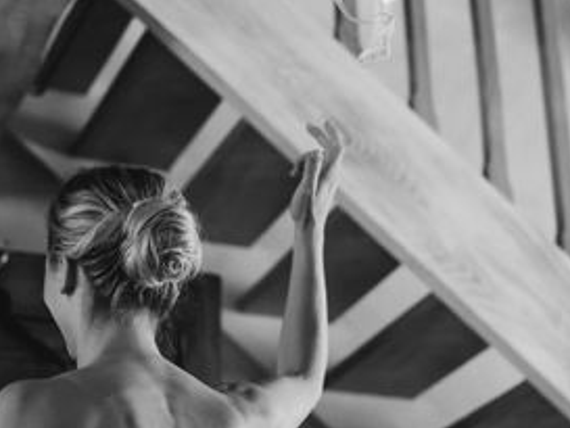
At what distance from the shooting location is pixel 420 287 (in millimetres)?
4716

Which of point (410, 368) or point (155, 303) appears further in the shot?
point (410, 368)

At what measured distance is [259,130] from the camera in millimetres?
3597

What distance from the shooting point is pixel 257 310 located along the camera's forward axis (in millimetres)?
4411

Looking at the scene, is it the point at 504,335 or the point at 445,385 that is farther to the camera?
the point at 445,385

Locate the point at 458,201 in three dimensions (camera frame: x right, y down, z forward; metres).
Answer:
(0.39, -0.03, 3.67)

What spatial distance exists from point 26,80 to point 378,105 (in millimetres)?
808

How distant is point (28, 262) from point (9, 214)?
266 mm

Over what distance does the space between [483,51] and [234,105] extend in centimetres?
67

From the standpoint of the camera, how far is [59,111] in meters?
4.42

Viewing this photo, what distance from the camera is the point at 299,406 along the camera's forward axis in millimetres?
2314

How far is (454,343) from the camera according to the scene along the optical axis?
13.2ft

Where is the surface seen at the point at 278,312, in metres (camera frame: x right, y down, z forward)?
(-0.02, 0.26, 4.41)

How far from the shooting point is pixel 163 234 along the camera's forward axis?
2.09m

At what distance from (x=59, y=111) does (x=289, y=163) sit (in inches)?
32.4

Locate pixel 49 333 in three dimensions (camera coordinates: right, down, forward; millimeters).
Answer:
(-592, 299, 4121)

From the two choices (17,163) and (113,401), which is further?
(17,163)

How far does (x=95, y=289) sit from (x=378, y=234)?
60.7 inches

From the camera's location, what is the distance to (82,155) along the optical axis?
14.3 ft

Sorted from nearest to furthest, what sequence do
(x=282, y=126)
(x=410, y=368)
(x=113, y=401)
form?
1. (x=113, y=401)
2. (x=282, y=126)
3. (x=410, y=368)

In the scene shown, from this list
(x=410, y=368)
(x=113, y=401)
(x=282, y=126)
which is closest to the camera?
(x=113, y=401)

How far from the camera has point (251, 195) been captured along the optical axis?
4.08 m

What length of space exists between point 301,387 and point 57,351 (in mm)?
1823
